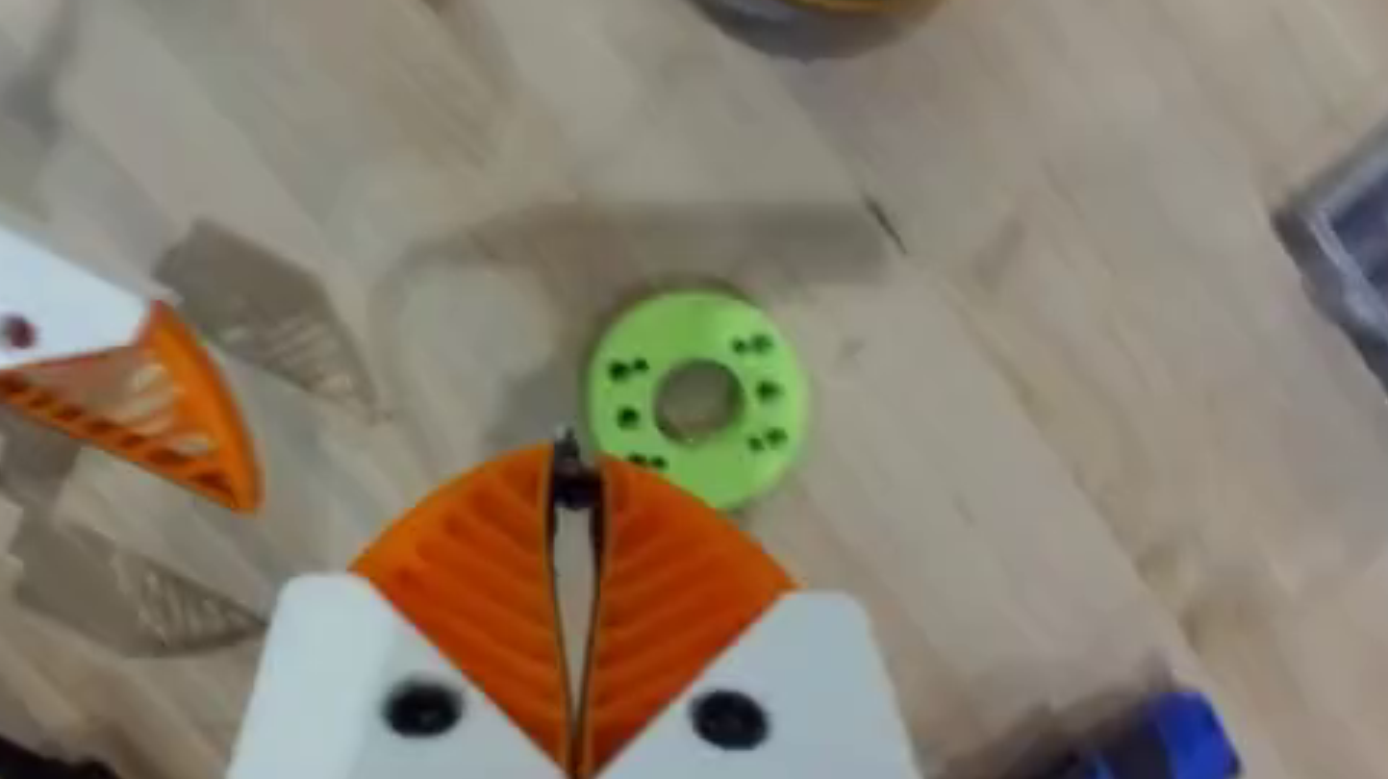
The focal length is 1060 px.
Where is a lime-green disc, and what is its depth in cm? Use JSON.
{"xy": [694, 327], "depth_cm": 41.4}
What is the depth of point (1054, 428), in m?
0.45
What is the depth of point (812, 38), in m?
0.41
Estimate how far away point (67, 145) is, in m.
0.42
